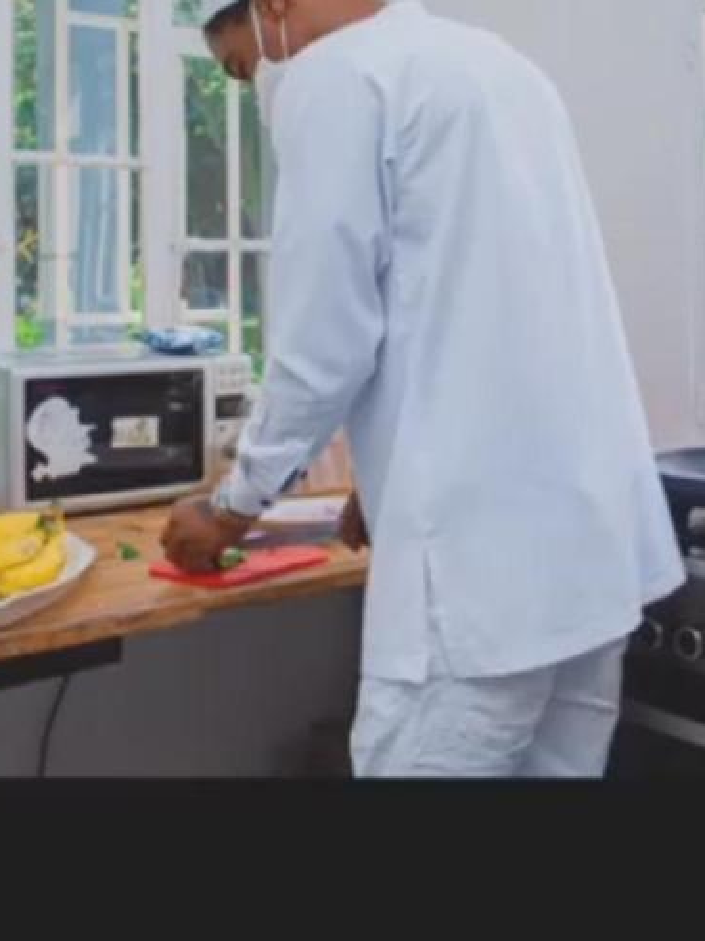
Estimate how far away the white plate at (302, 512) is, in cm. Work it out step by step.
Edges: (262, 512), (342, 511)
Physical span ~ 13.7 cm
Span in the image = sqrt((342 - 262)**2 + (512 - 511)**2) = 80 px
Focal length ~ 1210 px
Depth = focal length * physical span / span in the image = 1210 * 13.7 / 80 = 207.2 cm
